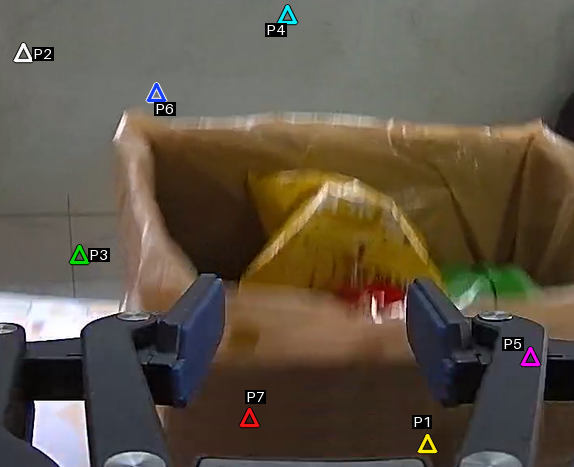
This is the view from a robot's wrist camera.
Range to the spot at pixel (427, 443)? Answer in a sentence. The spot at pixel (427, 443) lies at roughly 0.24 meters from the camera.
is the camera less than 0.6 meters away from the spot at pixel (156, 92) nope
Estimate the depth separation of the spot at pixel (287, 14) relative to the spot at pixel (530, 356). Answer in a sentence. From the viewpoint, the spot at pixel (287, 14) is farther than the spot at pixel (530, 356) by approximately 1.32 meters.
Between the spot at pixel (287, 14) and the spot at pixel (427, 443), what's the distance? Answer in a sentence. The 3D distance between the spot at pixel (287, 14) and the spot at pixel (427, 443) comes to 1.33 meters.
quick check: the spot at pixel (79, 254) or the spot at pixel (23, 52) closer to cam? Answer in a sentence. The nearer to the camera, of the spot at pixel (79, 254) and the spot at pixel (23, 52), is the spot at pixel (23, 52).
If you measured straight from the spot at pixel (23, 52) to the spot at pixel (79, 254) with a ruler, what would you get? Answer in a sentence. The segment joining the spot at pixel (23, 52) and the spot at pixel (79, 254) has a length of 0.55 meters.
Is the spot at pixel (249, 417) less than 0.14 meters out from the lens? nope
